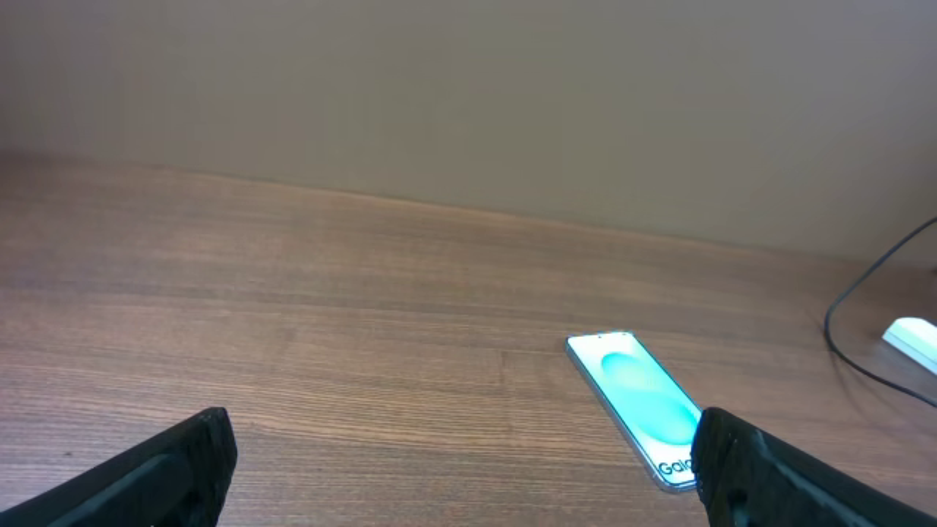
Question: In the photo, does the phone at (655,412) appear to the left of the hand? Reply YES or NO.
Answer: NO

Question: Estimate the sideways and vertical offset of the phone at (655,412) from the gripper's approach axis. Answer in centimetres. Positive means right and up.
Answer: (13.5, -17.5)

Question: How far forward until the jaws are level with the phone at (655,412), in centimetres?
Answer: 19.1

